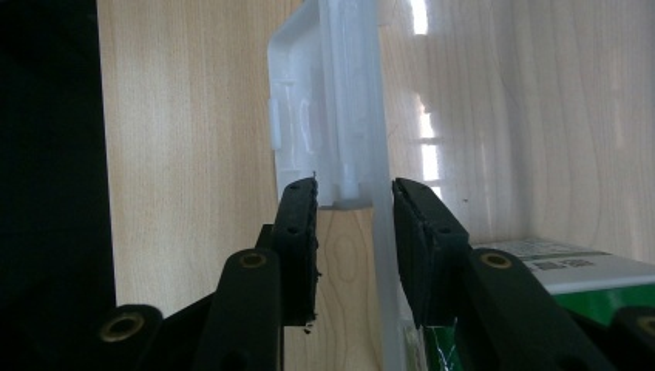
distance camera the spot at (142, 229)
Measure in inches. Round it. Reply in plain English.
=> Measured from the camera, the spot at (142, 229) is 7 in away.
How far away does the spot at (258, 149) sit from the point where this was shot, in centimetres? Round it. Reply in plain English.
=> The z-distance from the camera to the spot at (258, 149) is 18 cm.
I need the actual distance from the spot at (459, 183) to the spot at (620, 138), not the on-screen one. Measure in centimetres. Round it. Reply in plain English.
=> Straight-line distance, the spot at (459, 183) to the spot at (620, 138): 8 cm.
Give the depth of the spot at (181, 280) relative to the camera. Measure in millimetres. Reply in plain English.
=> The estimated depth of the spot at (181, 280) from the camera is 184 mm.
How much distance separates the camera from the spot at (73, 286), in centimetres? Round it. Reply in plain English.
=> The spot at (73, 286) appears at a camera distance of 22 cm.
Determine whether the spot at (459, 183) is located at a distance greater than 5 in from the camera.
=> yes
